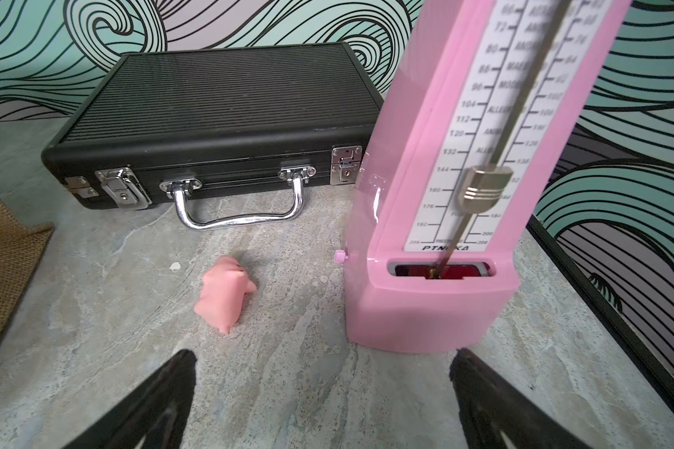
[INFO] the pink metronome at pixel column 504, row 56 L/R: Right
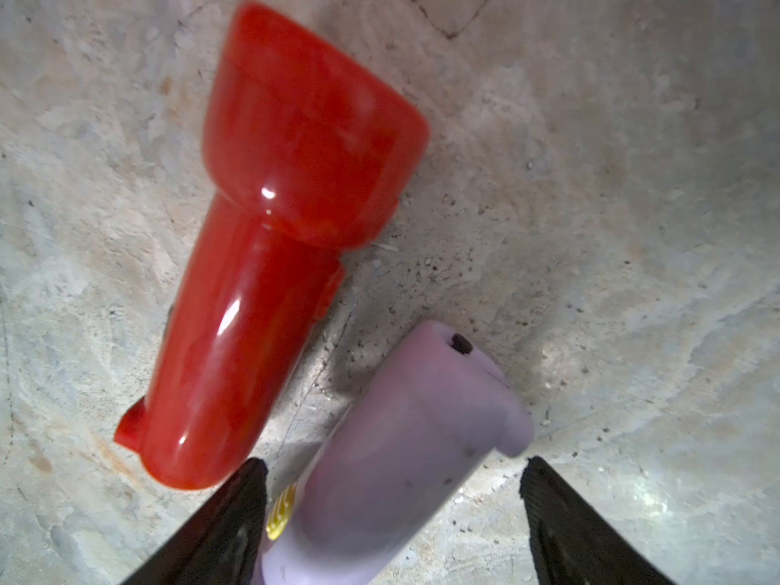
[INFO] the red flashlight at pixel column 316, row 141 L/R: Left
